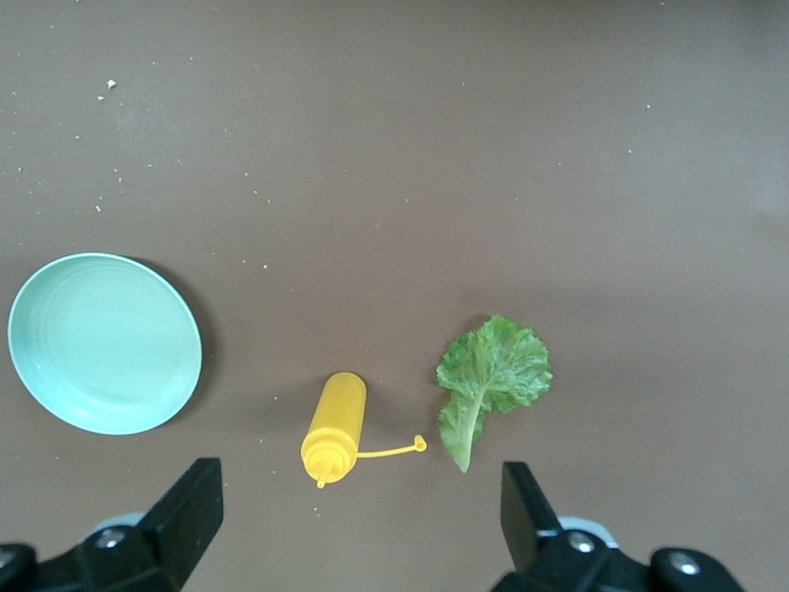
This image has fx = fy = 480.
Prompt: To slide the green lettuce leaf at pixel 494,369 horizontally in the image until it touches the yellow squeeze bottle at pixel 329,447, which way does the green lettuce leaf at pixel 494,369 move, right or left?
Response: left

Prompt: After the yellow squeeze bottle at pixel 329,447 and the green lettuce leaf at pixel 494,369 trade places, the yellow squeeze bottle at pixel 329,447 ends up on which side of where it started in the image, left or right?
Response: right

